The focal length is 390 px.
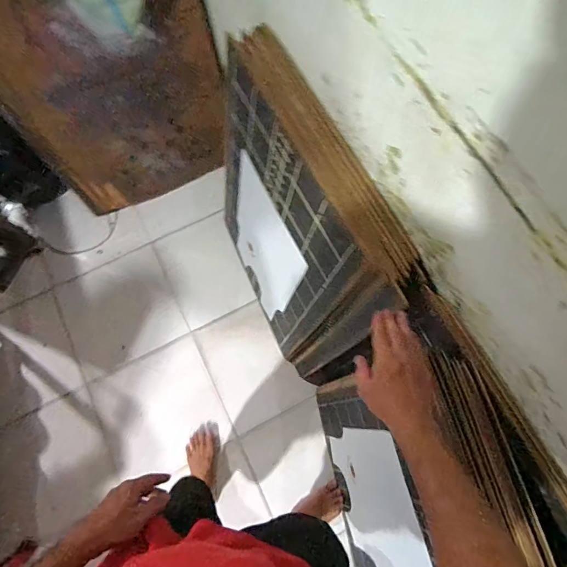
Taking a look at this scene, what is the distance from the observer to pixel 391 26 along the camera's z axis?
1.547 feet

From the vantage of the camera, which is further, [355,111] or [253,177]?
[253,177]

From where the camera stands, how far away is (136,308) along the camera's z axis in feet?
4.788

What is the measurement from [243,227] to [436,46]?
911mm

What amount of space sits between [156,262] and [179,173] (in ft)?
1.204

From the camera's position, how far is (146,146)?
1.415m

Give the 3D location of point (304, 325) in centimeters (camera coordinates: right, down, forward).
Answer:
(5.8, 11.8, 107.5)

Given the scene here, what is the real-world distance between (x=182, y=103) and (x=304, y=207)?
2.701ft

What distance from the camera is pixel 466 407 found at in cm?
58.1

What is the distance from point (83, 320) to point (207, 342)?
0.482 metres

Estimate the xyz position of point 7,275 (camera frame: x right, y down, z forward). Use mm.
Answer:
(-1096, -34, 1544)

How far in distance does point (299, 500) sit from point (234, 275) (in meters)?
0.804

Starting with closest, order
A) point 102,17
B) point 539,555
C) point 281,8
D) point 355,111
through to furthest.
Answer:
point 539,555
point 355,111
point 102,17
point 281,8

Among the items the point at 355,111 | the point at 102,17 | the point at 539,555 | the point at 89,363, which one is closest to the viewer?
the point at 539,555

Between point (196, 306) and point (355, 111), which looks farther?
point (196, 306)

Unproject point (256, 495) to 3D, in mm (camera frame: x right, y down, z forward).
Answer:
(-85, 679, 1243)

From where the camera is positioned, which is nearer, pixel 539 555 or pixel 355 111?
pixel 539 555

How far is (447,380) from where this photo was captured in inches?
23.51

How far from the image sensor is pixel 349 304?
0.812 m

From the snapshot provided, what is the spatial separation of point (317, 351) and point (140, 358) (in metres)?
0.677

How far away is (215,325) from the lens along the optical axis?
1.430 m

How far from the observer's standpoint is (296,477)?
4.122 feet

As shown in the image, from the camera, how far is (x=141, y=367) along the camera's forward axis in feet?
4.582
